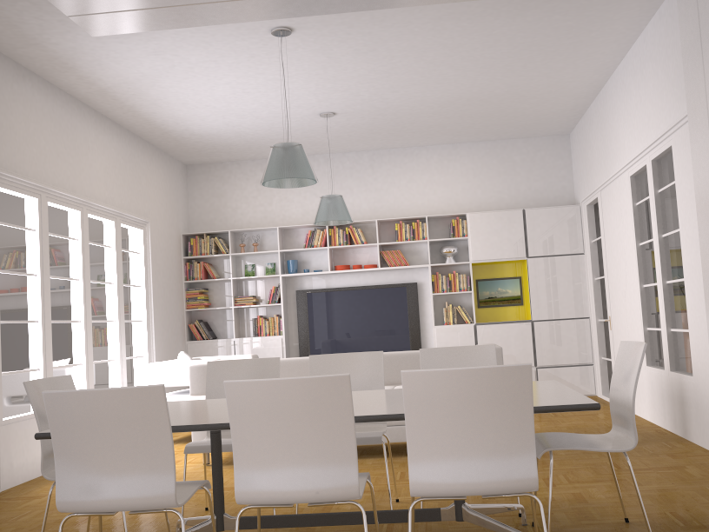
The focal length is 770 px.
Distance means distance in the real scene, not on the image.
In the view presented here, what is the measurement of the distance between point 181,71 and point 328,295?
422 cm

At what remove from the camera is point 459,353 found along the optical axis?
482 cm

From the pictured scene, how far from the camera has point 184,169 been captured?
1090 centimetres

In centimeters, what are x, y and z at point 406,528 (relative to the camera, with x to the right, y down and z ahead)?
(28, 141, 413)

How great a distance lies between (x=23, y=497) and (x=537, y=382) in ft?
12.6

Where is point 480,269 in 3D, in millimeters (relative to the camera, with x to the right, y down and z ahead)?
(1710, 41, 10368)

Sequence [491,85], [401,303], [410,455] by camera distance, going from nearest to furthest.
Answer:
1. [410,455]
2. [491,85]
3. [401,303]

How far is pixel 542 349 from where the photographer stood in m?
9.91

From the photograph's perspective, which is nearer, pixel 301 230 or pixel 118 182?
pixel 118 182

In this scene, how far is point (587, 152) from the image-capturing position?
9343mm

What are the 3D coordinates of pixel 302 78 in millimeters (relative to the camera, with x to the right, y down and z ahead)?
(-499, -1811, 7470)

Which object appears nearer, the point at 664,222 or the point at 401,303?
the point at 664,222

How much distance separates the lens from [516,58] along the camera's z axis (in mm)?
7219

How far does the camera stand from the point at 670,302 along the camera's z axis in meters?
6.56

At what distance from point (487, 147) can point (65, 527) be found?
7584 millimetres

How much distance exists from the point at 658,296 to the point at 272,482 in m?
5.09

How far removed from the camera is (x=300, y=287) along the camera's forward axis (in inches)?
418

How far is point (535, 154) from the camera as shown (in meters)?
10.5

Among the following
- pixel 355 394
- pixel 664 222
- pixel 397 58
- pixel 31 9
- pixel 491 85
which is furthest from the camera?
pixel 491 85

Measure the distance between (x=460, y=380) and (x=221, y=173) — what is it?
867 centimetres

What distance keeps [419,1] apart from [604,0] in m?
1.62

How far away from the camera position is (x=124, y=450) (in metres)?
2.94

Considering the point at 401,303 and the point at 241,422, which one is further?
the point at 401,303
